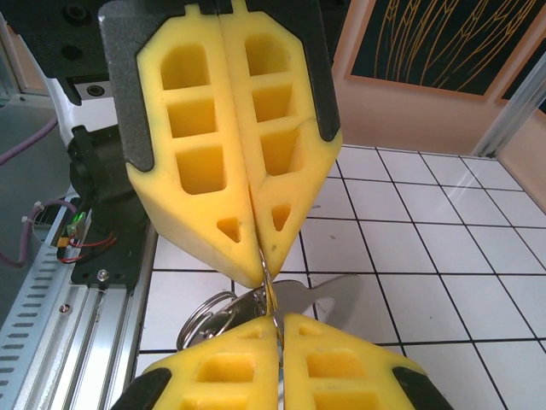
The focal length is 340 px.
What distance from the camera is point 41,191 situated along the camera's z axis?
464 mm

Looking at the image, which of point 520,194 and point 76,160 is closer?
point 76,160

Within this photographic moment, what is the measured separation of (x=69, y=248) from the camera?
0.408m

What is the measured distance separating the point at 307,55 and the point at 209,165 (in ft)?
0.118

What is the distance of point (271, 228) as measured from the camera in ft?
0.256

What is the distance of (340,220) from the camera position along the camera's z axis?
53.1 cm

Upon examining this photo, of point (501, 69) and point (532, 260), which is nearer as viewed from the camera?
point (532, 260)

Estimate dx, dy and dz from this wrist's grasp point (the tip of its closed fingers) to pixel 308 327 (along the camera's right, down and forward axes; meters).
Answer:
(0.007, -0.006, -0.012)

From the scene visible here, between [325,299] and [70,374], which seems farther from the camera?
[325,299]

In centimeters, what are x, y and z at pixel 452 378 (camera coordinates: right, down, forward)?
(20.7, 19.5, 38.3)

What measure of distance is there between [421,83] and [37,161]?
0.708 m

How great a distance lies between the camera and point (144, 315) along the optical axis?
37.2 centimetres

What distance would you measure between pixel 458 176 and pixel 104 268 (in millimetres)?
656

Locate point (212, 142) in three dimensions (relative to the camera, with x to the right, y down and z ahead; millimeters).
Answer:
(-13, -15, 75)

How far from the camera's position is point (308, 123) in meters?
0.081

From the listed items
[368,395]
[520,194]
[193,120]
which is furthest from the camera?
[520,194]

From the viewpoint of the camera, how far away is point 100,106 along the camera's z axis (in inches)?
13.20

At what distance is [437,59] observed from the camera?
2.145 feet

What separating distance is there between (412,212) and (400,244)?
0.088 meters

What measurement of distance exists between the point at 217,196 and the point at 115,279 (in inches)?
14.31

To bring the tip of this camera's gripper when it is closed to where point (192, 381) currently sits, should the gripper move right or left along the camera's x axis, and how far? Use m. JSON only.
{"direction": "left", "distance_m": 0.017}

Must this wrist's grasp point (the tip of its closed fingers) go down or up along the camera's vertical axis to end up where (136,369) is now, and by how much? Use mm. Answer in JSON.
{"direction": "down", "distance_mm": 125}

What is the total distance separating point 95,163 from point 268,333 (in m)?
0.315

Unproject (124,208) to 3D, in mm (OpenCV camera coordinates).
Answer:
(-171, 0, 389)

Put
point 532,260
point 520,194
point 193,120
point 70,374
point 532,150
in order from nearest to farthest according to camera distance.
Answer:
point 193,120
point 70,374
point 532,260
point 520,194
point 532,150

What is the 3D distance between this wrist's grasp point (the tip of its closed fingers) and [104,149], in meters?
0.313

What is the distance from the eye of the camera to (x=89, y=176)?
33.6cm
